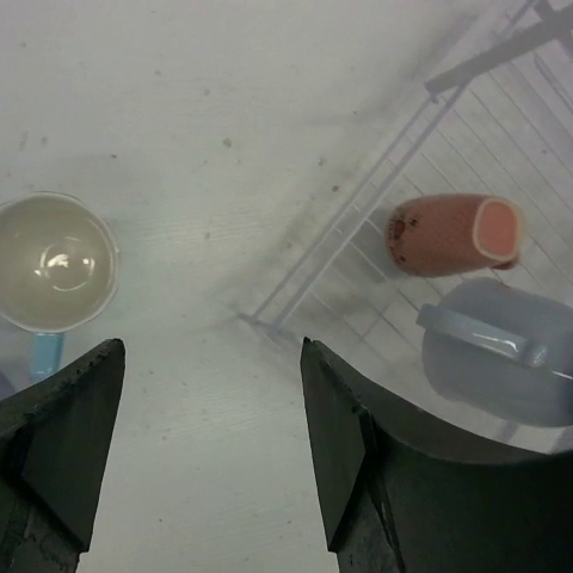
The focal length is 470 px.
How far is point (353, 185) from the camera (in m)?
0.44
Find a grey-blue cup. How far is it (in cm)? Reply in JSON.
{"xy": [511, 352], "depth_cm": 23.9}
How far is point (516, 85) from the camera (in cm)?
47.6
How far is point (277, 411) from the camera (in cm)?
42.5
